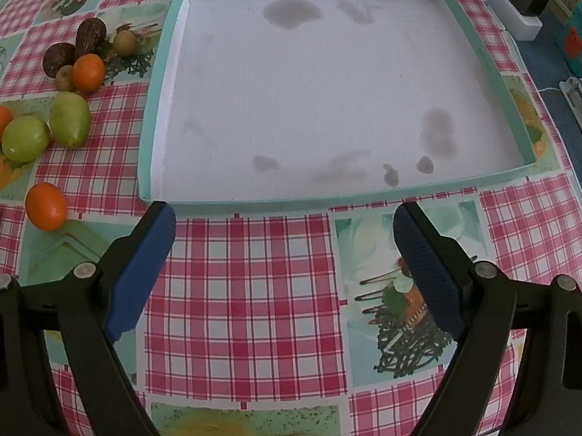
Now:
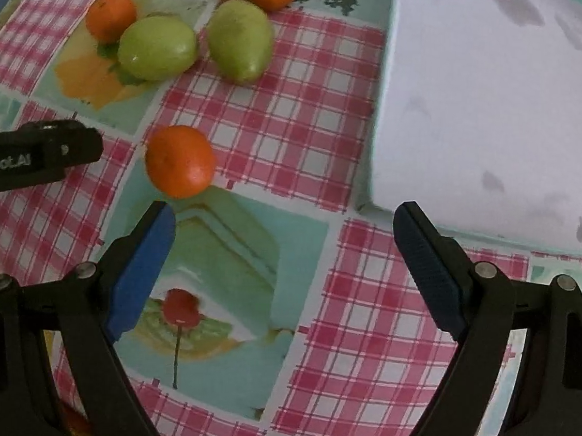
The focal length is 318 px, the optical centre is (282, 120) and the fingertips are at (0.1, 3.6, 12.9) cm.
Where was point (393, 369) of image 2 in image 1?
[217, 326]
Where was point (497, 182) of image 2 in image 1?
[270, 162]
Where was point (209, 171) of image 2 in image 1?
[59, 207]
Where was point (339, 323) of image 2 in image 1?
[164, 294]
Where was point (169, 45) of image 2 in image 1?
[28, 134]
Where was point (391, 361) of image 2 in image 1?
[213, 320]
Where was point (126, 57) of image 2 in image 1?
[7, 150]
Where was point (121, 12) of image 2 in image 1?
[1, 119]
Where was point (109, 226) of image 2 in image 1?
[19, 264]
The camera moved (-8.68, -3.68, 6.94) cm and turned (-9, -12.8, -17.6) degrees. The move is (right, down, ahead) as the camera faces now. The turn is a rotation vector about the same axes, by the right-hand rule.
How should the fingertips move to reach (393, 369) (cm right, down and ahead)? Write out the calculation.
In image 1: (217, 326)
Lens distortion: too large to triangulate
Estimated depth ≈ 11.3 cm
Right of the camera ≈ 5.5 cm
Down from the camera ≈ 12.2 cm
From the fingertips = (right, down, depth) - fingertips = (5.5, 12.2, 11.3) - (0.1, 3.6, 12.9) = (5.4, 8.6, -1.6) cm
Between the fingers? no
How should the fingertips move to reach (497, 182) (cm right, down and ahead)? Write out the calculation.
In image 1: (270, 162)
Lens distortion: too large to triangulate
Estimated depth ≈ 15.0 cm
Right of the camera ≈ 12.4 cm
Down from the camera ≈ 3.6 cm
From the fingertips = (right, down, depth) - fingertips = (12.4, 3.6, 15.0) - (0.1, 3.6, 12.9) = (12.3, 0.0, 2.1) cm
Between the fingers? no
